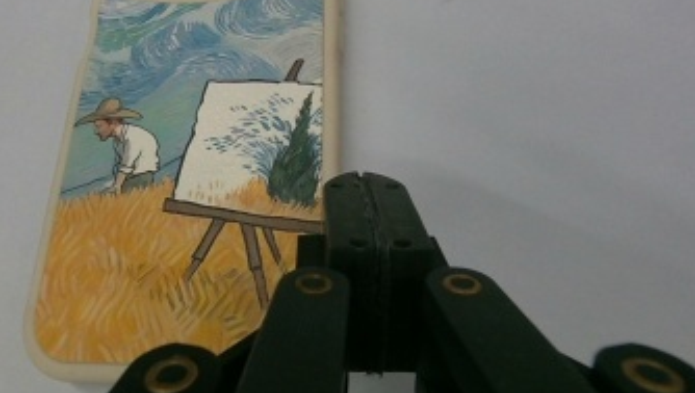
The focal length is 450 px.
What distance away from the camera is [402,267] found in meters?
0.076

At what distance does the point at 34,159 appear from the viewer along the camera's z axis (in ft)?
0.456

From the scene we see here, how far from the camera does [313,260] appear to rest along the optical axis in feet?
0.272

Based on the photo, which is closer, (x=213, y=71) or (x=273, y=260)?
(x=273, y=260)

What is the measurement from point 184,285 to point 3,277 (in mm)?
70

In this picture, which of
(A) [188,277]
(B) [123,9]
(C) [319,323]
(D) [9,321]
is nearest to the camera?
(C) [319,323]

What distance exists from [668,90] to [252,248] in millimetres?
123

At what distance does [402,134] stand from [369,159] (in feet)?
0.041

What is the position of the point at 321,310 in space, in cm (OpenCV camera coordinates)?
(-0.4, 1.6, 6.5)

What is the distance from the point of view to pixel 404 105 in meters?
0.136

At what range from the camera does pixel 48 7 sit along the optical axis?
15.8 cm

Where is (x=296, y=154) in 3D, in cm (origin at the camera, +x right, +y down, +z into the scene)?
(-1.5, -1.2, 13.2)

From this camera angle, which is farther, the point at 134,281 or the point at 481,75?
the point at 481,75

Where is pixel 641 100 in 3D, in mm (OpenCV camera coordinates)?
(83, -27, 131)

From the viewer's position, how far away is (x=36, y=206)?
13.4 centimetres

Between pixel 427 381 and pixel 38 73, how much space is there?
0.522 feet

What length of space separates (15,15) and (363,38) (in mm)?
130

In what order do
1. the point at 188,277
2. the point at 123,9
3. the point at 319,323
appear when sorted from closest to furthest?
the point at 319,323, the point at 188,277, the point at 123,9

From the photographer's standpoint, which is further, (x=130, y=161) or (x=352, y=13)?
(x=352, y=13)

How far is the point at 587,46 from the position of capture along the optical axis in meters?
0.138

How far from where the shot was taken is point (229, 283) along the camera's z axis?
100 millimetres

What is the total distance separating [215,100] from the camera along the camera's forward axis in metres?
0.129

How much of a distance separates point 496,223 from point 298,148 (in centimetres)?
5.9
